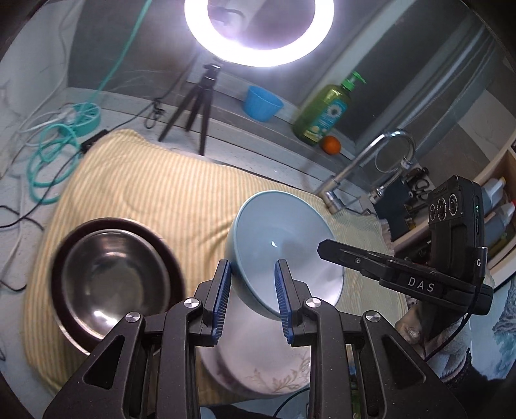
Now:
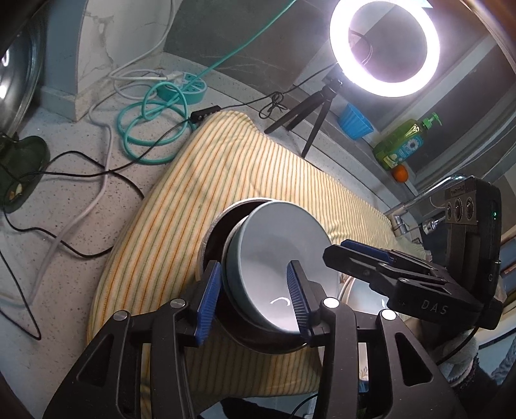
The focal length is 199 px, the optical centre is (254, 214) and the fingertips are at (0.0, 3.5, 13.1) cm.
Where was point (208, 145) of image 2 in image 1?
[86, 174]
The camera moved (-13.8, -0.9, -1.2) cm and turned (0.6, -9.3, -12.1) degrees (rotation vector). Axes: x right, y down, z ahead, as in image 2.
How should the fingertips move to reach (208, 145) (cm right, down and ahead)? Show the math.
In image 1: (86, 174)
Lens distortion: too large to triangulate
Depth by eye ≈ 27.6 cm
Right of the camera ≈ -6.8 cm
Down from the camera ≈ -10.1 cm
From the fingertips = (right, down, depth) − fingertips = (-6.8, -10.1, 27.6) − (0.0, 3.5, 13.1) = (-6.8, -13.6, 14.5) cm
Is that point where the fingertips would close? no
